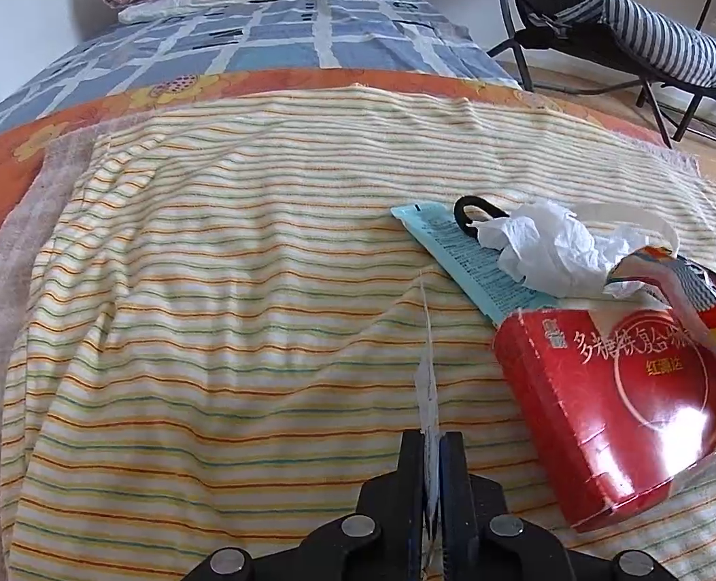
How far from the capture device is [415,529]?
0.073 metres

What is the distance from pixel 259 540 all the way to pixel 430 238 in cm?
15.0

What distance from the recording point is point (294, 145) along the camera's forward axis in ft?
0.855

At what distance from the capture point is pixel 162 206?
0.218 meters

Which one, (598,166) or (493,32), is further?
(493,32)

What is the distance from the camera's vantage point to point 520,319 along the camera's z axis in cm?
14.1

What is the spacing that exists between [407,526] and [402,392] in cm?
7.9

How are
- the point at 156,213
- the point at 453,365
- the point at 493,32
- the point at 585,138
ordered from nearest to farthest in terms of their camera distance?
the point at 453,365 → the point at 156,213 → the point at 585,138 → the point at 493,32

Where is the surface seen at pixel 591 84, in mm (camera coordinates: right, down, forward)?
(936, -914, 1425)

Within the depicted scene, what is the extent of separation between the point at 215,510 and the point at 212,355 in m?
0.061

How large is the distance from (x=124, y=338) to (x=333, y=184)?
5.42 inches

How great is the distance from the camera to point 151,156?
0.253m

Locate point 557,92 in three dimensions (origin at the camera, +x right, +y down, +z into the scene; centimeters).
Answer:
(71.2, -77.7, 133.0)

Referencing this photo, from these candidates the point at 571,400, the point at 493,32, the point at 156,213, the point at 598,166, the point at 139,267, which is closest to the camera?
the point at 571,400

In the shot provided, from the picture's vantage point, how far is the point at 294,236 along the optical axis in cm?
20.2

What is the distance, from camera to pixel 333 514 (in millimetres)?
122

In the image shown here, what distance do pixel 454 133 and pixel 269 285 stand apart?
0.192 meters

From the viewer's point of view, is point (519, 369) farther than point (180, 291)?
No

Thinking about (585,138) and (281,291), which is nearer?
(281,291)

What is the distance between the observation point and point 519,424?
145mm

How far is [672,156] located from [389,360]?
1.378ft

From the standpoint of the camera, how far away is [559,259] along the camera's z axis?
0.499 ft

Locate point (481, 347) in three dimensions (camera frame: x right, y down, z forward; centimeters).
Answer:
(5.1, 2.3, 16.7)
